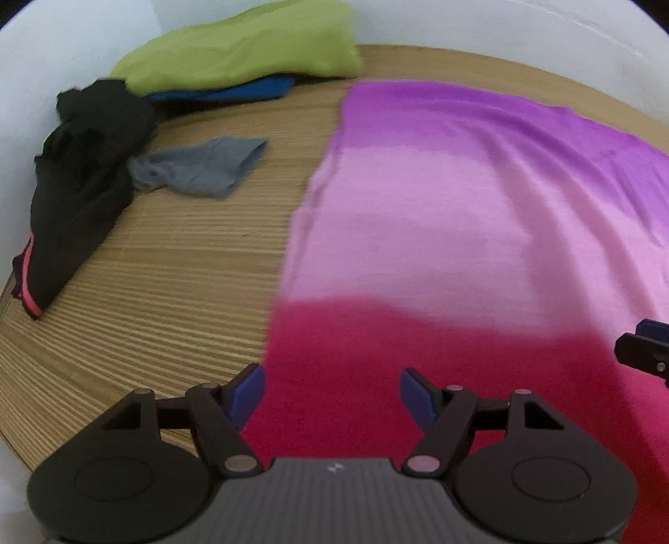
Estimate depth: the point at (342, 17). In millimeters, please. Roughly is fine. Just the number.
366
How far is the point at (206, 117) to the point at (342, 17), in millimeters? Roughly is fine. Just the number.
274
Distance from the point at (219, 462) to the tabletop at pixel (126, 272), in millimeters? Roughly is fine. Just the number.
266
Along the viewing direction, how far away is the point at (76, 317), in millimeters? Roughly is fine. Just the number.
230
Checking: how far is the point at (76, 317) from the point at (486, 300), in millimeters? Roughly is fine. Just the number.
365
distance from the point at (295, 288) to the point at (173, 262), in millimeters? Roughly is fine. Just the number.
120
Camera-to-point at (486, 300) range, in millimeters? Roughly is fine. Just the number.
197
